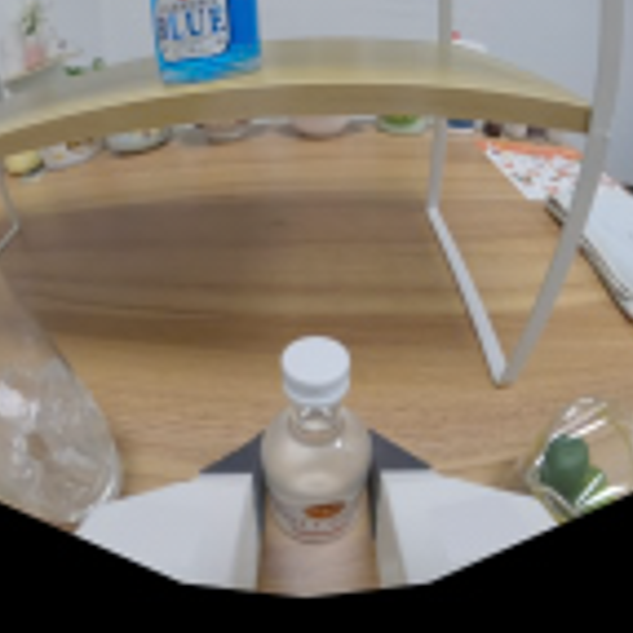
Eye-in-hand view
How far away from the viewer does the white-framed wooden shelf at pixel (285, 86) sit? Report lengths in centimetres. about 9.8 cm
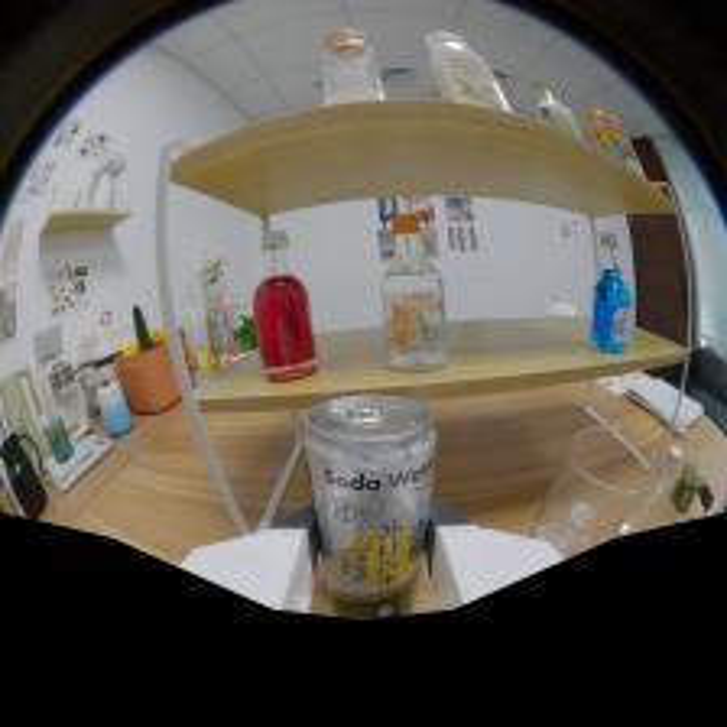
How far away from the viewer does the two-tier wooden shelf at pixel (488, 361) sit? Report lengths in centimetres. about 17.7 cm
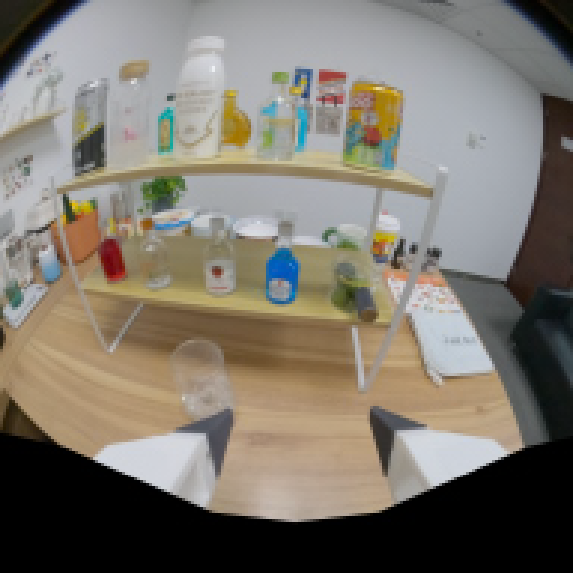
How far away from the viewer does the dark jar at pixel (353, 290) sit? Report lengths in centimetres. about 29.7 cm
